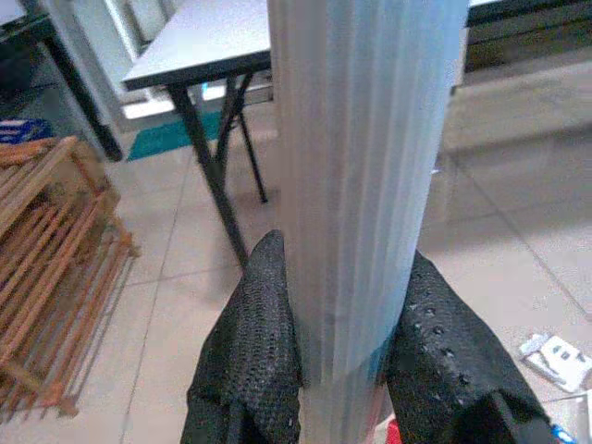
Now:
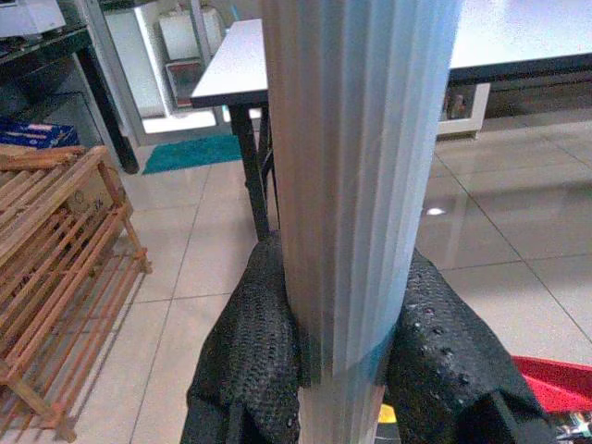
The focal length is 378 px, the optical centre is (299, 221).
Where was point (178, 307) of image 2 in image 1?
[166, 287]
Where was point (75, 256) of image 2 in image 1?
[59, 247]
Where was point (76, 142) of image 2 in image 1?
[51, 135]
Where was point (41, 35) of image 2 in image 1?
[2, 27]
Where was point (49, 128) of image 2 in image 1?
[21, 123]
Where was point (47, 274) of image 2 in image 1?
[32, 265]
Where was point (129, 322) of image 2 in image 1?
[120, 305]
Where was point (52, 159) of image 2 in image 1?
[23, 154]
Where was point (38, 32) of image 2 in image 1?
[0, 25]
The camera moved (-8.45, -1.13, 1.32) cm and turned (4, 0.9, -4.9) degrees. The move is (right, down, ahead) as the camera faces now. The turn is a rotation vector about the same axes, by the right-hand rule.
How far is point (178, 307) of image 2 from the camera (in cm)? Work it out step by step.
In image 1: (166, 287)
Lens distortion: small
With the camera's turn undone = (166, 287) rotated by (-4, -0.9, 4.9) degrees = (151, 303)
Parallax in x = 151 - 178 = -27 px
Pixels from centre = 151 - 299 = -148 px
Depth = (focal length × move right - pixels from centre × move ahead) / parallax = (378 × (-8.45) - (-148) × 1.32) / (-27) = (-3194.1 - (-195.36)) / (-27) = -2998.74 / (-27) = 111.1 cm
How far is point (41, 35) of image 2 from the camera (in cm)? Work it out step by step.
In image 1: (2, 27)
Lens distortion: small
With the camera's turn undone = (2, 27) rotated by (-4, -0.9, 4.9) degrees = (19, 33)
Parallax in x = 19 - 41 = -22 px
Pixels from centre = 19 - 299 = -280 px
Depth = (focal length × move right - pixels from centre × move ahead) / parallax = (378 × (-8.45) - (-280) × 1.32) / (-22) = (-3194.1 - (-369.6)) / (-22) = -2824.5 / (-22) = 128.4 cm
